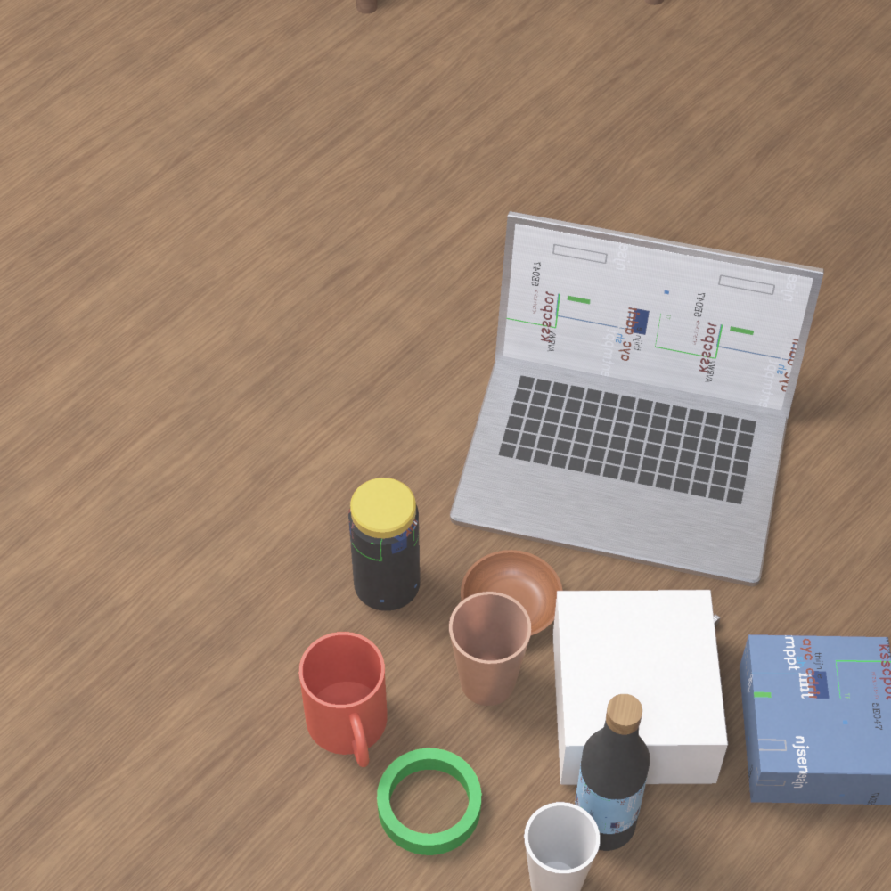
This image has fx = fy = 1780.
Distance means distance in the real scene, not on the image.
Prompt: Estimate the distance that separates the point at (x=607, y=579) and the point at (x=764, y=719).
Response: 0.24 m.

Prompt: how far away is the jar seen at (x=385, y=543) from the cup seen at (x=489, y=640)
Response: 0.15 m.

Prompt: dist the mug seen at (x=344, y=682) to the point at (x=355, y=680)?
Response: 0.01 m.

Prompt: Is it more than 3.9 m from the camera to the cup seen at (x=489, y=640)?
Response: No.

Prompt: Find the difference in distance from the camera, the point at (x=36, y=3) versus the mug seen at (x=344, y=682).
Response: 0.58 m.

